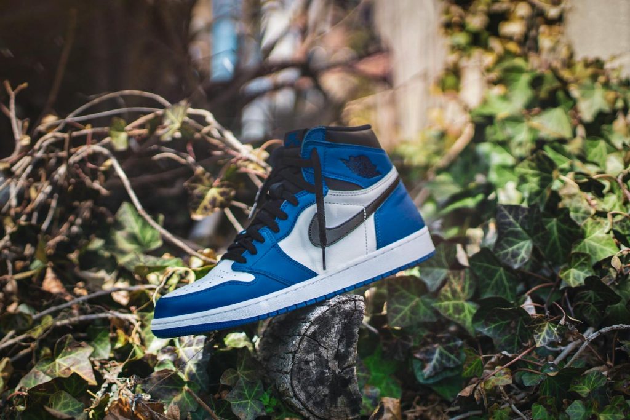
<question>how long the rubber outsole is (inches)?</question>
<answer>Around 10.8 inches</answer>
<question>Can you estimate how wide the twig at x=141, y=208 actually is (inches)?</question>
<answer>Around 0.3 inches</answer>
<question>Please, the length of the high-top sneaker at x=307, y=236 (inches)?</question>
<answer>Around 11.7 inches</answer>
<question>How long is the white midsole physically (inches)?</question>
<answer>Around 11.7 inches</answer>
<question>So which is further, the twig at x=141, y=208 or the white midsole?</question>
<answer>The twig</answer>
